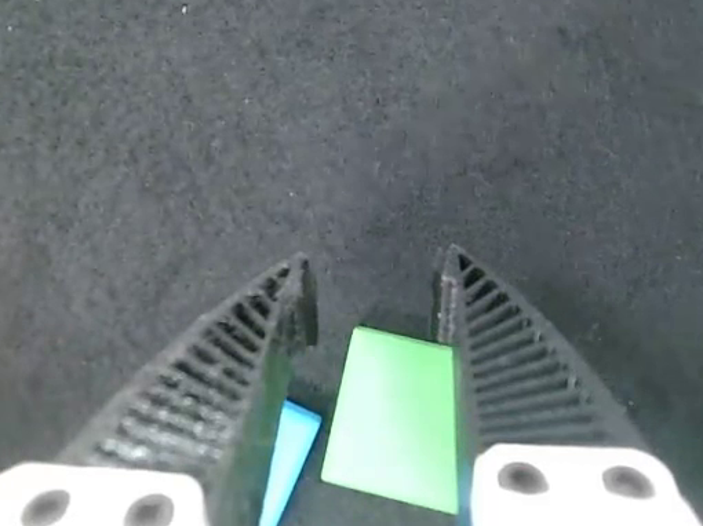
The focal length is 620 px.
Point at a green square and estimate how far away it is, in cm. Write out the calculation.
Position in the image: (396, 422)
Endpoints: (386, 498), (422, 342)
Size in the image = √((422 - 386)² + (498 - 342)²) = 160 px
Real size ≈ 3.5 cm
Depth = focal length × real size / size in the image = 620 × 3.5 / 160 = 13.6 cm
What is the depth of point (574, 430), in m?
0.085
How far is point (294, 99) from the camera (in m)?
0.165
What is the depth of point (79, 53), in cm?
17.1
